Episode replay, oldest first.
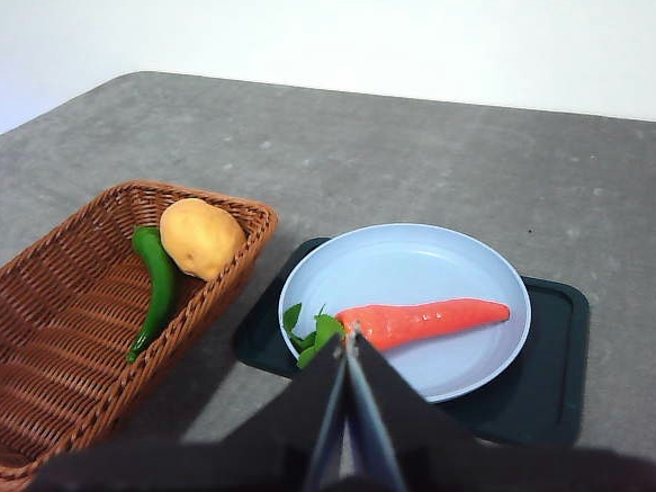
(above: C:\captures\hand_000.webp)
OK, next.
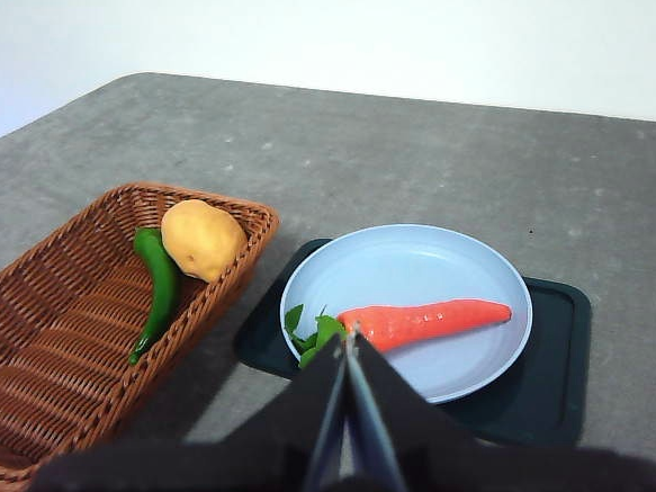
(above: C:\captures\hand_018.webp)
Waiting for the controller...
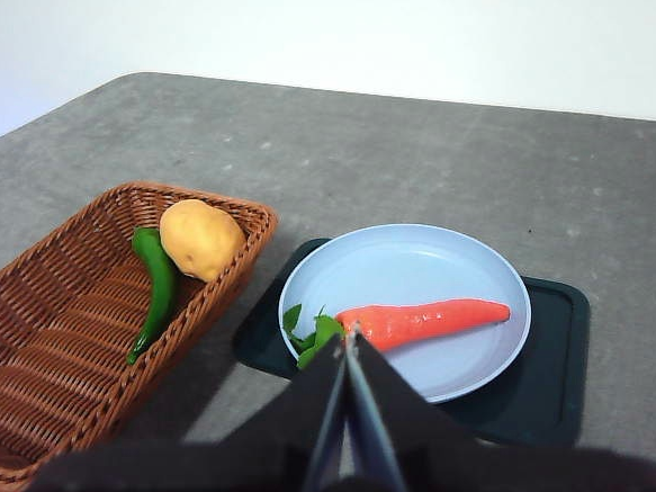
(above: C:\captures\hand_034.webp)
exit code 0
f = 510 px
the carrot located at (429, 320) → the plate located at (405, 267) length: 0.09 metres
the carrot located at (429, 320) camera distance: 0.38 metres
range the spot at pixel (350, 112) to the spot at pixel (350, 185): 0.20 metres
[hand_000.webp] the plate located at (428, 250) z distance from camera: 0.47 metres
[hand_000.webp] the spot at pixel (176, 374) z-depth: 0.40 metres
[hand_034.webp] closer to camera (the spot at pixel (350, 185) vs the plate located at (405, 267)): the plate located at (405, 267)
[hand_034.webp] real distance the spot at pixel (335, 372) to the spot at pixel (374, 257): 0.37 metres
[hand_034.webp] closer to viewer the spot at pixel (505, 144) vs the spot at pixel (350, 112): the spot at pixel (505, 144)
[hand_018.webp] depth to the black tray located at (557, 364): 0.37 metres
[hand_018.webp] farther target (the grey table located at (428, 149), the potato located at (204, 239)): the grey table
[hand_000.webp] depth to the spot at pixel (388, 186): 0.59 metres
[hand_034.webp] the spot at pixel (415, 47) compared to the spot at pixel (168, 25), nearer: the spot at pixel (415, 47)
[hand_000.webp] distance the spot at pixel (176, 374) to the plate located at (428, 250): 0.24 metres
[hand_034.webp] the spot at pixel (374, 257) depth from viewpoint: 0.47 metres
